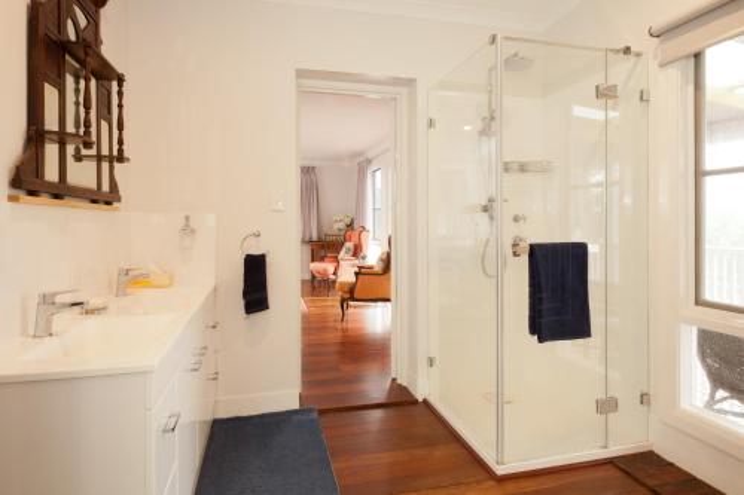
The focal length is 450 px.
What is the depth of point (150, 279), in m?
2.594
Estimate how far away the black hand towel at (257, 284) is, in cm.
272.1
